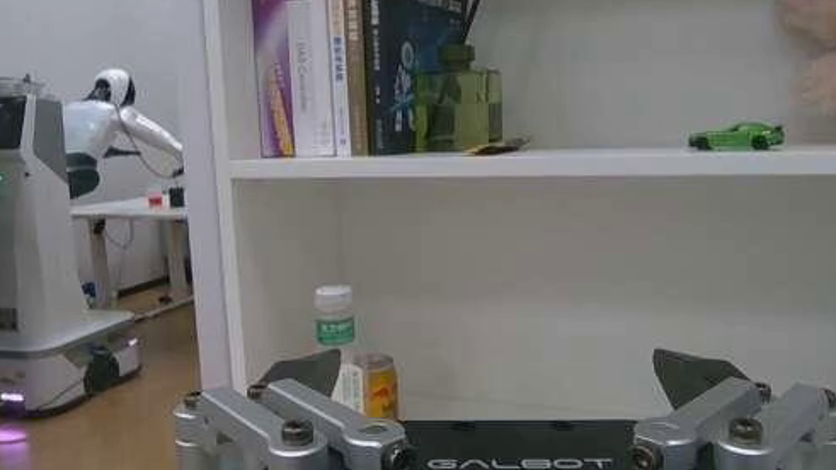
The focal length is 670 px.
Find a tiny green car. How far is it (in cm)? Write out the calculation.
Location: (743, 135)
Endpoints: (688, 138), (783, 135)
Size in pixels = sqrt((783 - 688)^2 + (138 - 135)^2) = 95 px
True size ≈ 8.1 cm
Distance from the camera = focal length * true size / size in pixels = 670 * 8.1 / 95 = 57.1 cm
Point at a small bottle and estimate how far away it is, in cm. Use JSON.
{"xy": [334, 305], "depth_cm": 70.9}
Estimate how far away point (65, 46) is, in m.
4.25
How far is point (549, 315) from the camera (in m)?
0.87
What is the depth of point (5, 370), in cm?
263.6
